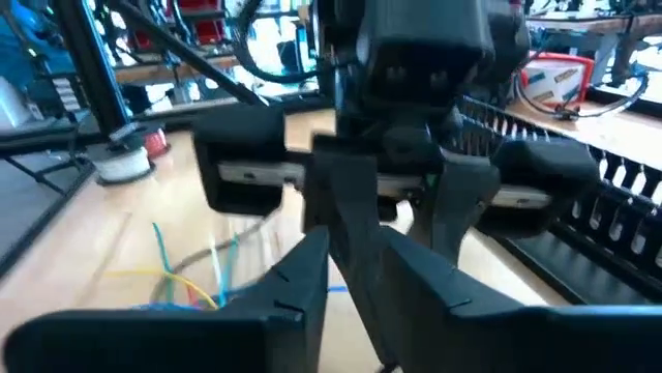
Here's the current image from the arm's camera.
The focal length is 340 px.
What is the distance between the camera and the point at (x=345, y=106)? 15.9 cm.
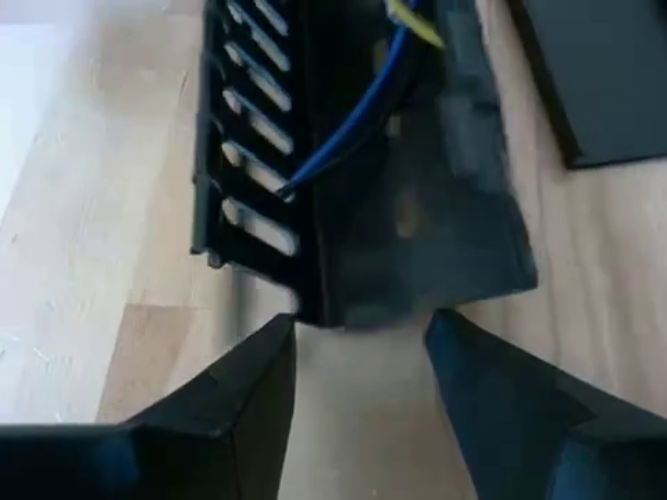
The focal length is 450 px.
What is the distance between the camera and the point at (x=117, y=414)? 11.0 cm.
